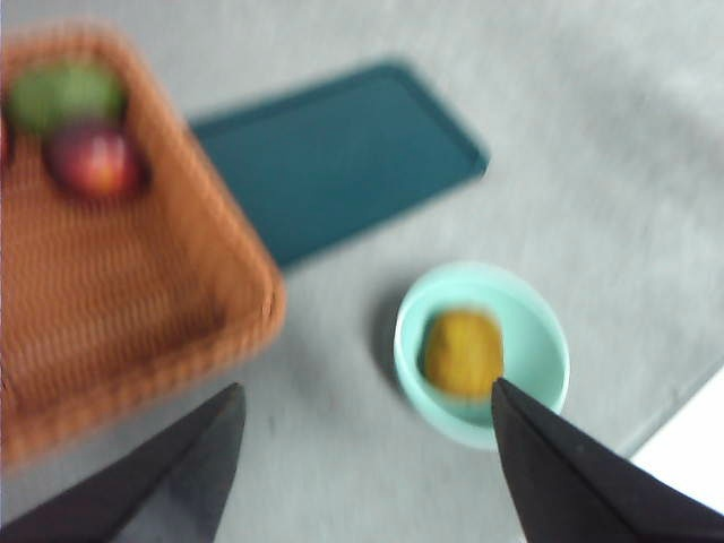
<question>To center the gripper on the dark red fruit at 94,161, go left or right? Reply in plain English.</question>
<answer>For alignment with the dark red fruit at 94,161, the direction of travel is left.</answer>
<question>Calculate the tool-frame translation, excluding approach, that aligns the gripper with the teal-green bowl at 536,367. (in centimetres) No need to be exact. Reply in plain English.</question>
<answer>To center the teal-green bowl at 536,367 on the tool axis, the gripper moves 12 centimetres to the right and 12 centimetres down.</answer>
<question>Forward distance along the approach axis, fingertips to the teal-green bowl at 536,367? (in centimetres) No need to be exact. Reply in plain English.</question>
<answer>Moving straight along its axis, the tool tip reaches the level of the teal-green bowl at 536,367 after 22 centimetres.</answer>
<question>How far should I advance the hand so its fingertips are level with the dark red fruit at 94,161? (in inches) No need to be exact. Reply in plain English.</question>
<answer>Along where the gripper points, the separation between its tips and the dark red fruit at 94,161 is 9 inches.</answer>
